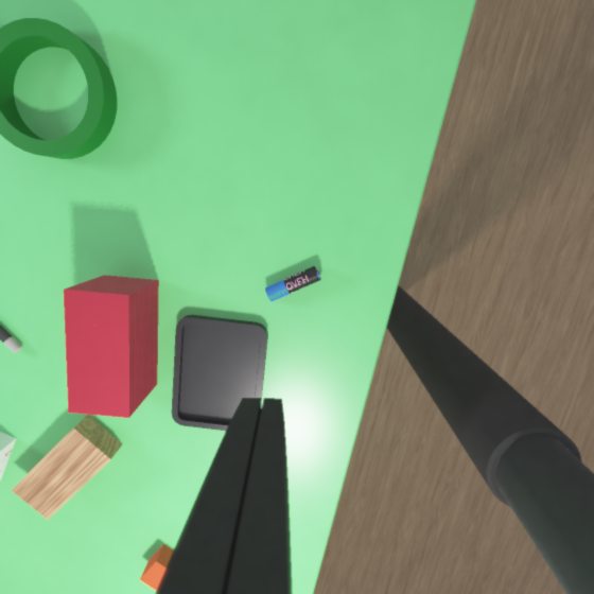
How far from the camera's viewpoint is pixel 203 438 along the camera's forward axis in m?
0.415

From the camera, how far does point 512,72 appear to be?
41.84 inches

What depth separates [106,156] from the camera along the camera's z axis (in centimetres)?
35.6

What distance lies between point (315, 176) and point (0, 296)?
0.315 metres

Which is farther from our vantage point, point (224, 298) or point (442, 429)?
point (442, 429)

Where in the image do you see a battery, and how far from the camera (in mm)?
[293,283], 363 mm

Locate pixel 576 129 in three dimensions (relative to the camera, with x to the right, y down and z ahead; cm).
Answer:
(74.2, -44.4, 108.9)

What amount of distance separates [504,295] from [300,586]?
1006 millimetres

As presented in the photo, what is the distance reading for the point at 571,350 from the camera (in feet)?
4.018

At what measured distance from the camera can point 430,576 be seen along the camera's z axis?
1417 mm

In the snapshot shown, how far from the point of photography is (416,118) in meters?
0.343

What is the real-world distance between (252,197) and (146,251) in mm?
109

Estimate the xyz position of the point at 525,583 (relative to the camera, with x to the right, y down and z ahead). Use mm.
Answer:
(788, 989, 1414)

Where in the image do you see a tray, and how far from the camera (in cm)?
[215, 369], 39.4 cm

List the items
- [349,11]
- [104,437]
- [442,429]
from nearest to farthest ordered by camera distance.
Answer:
[349,11] < [104,437] < [442,429]

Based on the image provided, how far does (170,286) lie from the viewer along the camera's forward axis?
38.1cm

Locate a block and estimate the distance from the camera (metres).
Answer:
(110, 344), 0.325 metres

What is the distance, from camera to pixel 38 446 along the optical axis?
0.421 meters

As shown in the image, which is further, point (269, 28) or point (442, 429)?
point (442, 429)

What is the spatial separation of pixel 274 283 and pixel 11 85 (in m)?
0.275
